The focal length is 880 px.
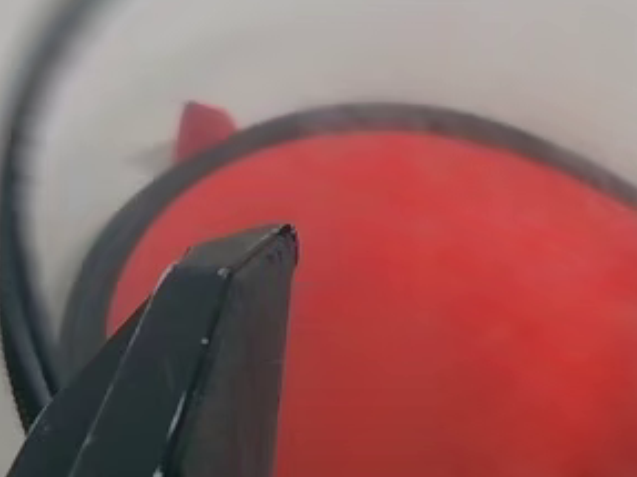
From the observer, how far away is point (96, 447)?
0.065 metres

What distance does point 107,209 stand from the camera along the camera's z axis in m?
0.254

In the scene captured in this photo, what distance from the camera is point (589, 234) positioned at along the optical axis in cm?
26.1

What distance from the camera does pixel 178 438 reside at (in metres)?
0.065

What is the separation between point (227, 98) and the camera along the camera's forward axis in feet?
0.983

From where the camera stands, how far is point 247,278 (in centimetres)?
8.2
